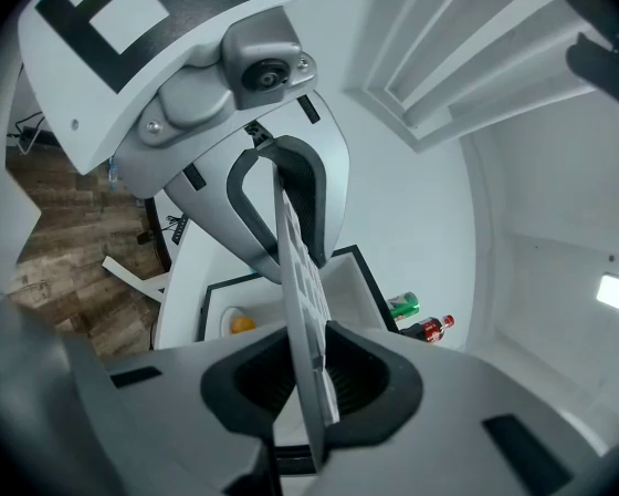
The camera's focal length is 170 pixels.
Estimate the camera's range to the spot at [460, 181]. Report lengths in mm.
It's about 971mm away.
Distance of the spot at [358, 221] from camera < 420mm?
No
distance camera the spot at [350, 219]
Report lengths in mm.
About 940mm.
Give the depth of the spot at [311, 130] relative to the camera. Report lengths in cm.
Somewhere near 7.8cm.
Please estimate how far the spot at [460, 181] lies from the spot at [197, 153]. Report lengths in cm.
160.7cm
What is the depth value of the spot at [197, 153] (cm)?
About 6.4cm from the camera.
